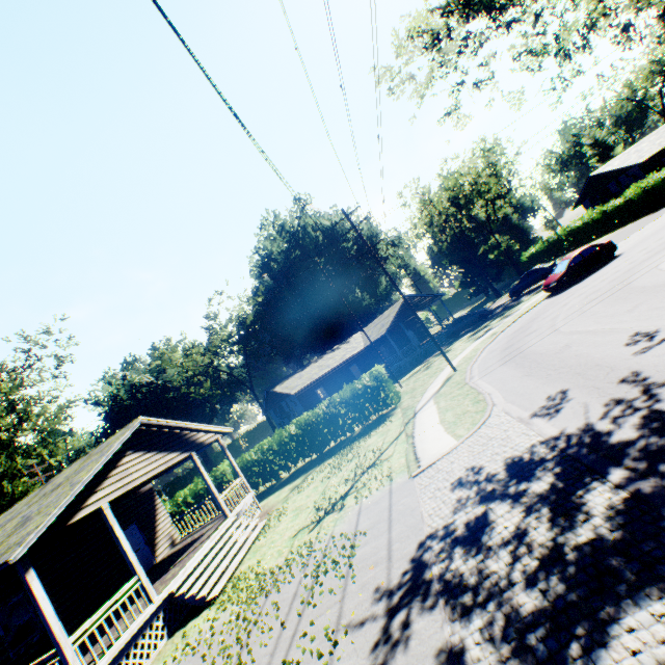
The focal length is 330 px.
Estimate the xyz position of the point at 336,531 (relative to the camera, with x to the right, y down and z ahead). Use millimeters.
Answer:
(107, 5853, 9781)

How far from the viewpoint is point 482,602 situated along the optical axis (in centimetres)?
471

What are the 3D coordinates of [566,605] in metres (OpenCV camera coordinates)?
(2.78, 3.24, 3.95)

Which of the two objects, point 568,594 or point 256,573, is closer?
point 568,594

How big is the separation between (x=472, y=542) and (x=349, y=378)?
30547mm

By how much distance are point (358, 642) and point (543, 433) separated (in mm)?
5701

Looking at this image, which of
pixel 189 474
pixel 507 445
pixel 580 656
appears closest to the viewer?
pixel 580 656

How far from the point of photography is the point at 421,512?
7.86 meters

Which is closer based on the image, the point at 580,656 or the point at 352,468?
the point at 580,656

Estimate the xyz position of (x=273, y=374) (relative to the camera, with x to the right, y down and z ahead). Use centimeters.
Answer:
(-1374, 985, 7781)

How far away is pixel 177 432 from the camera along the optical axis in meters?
15.5

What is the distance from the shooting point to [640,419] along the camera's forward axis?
618cm

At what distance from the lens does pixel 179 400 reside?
61.2 metres

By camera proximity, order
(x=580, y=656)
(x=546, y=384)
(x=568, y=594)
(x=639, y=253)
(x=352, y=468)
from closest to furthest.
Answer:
1. (x=580, y=656)
2. (x=568, y=594)
3. (x=546, y=384)
4. (x=352, y=468)
5. (x=639, y=253)

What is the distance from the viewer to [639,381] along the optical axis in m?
7.30

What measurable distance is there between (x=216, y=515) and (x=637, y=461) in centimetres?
1862

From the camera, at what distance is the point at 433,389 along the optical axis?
18562 millimetres

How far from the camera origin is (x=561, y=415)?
798 cm

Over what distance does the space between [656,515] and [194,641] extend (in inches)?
427

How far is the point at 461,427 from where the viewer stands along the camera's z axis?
10.9 metres

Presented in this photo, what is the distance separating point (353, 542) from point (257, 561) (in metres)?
4.79

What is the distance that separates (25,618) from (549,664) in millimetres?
16269

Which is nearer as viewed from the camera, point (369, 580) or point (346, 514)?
point (369, 580)
